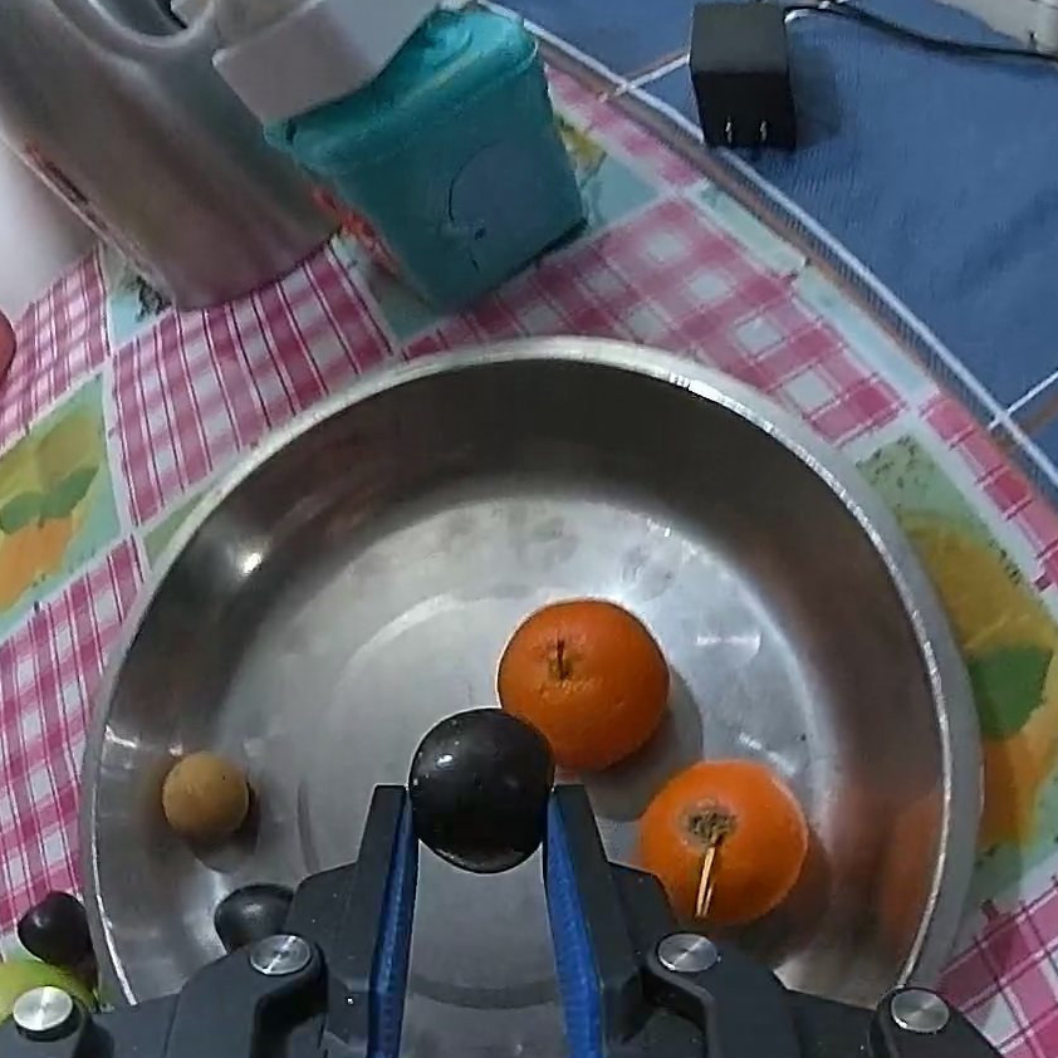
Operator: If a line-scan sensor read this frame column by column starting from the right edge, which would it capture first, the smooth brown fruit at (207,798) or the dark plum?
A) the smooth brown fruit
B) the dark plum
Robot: B
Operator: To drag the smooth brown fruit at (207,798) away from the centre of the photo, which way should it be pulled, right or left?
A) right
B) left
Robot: B
